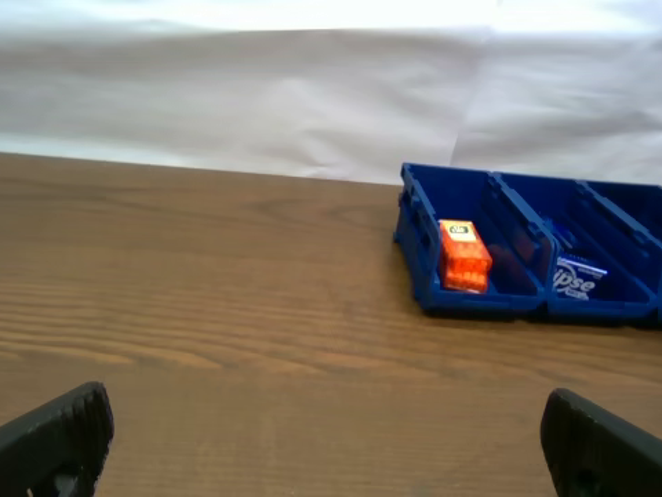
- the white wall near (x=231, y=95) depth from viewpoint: 0.563 m
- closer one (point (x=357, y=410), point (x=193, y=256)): Point (x=357, y=410)
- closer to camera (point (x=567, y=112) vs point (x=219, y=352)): Point (x=219, y=352)
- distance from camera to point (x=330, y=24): 0.521 m
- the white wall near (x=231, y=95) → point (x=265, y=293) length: 0.293 m
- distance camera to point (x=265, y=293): 0.399 m
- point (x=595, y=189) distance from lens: 0.503 m
